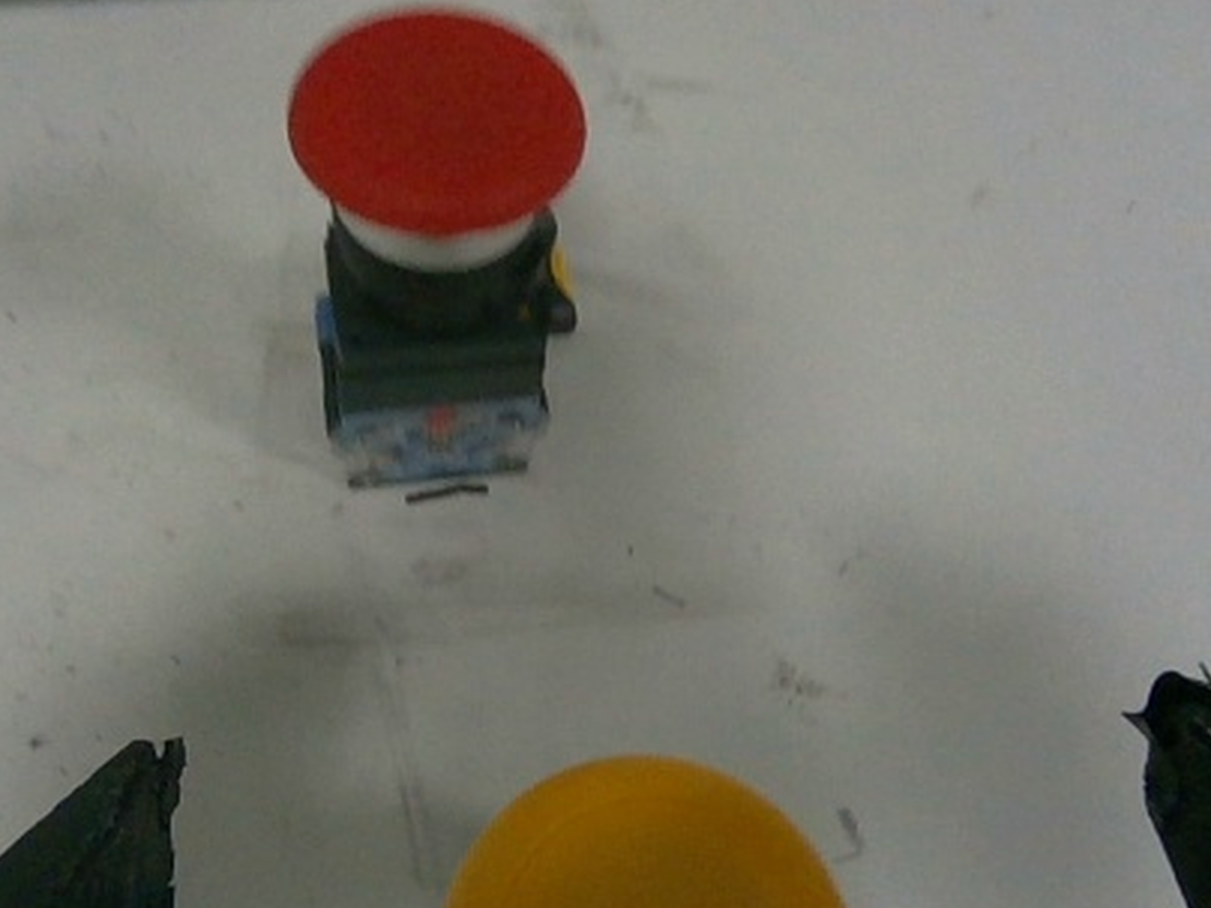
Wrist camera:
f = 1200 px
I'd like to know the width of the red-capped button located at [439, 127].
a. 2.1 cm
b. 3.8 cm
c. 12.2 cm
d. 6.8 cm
b
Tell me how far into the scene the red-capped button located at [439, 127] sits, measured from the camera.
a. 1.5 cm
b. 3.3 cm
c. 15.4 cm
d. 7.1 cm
c
